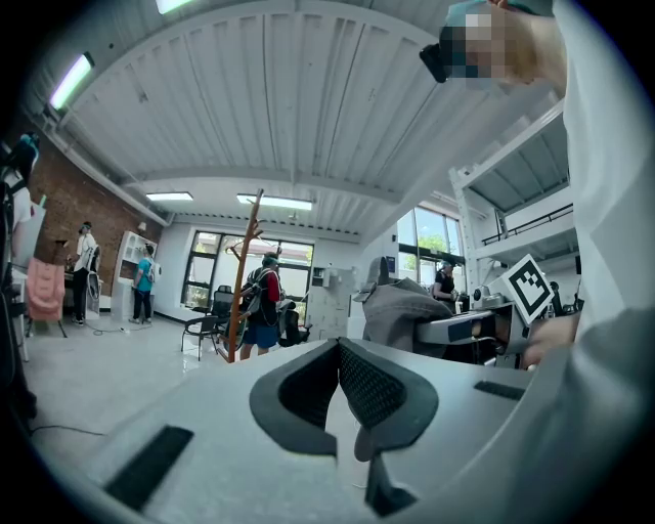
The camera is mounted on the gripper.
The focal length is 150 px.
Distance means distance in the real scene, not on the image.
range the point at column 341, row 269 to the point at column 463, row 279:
5.74m
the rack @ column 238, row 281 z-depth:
0.68m
